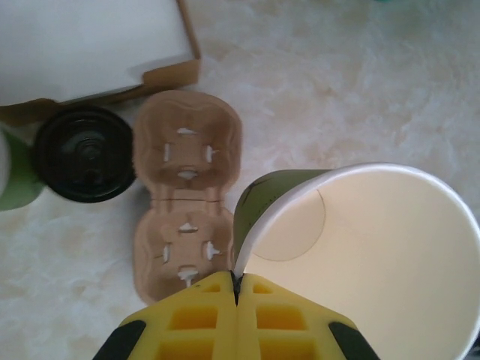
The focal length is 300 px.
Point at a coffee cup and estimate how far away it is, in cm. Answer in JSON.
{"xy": [22, 178], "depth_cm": 23.8}
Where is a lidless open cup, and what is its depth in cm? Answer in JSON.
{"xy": [360, 262], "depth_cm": 14.8}
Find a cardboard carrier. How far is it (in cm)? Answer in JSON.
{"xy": [186, 195], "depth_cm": 28.5}
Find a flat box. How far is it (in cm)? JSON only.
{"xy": [83, 45], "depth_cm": 29.4}
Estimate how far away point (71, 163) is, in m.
0.274
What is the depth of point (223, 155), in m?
0.306
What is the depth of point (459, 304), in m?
0.107
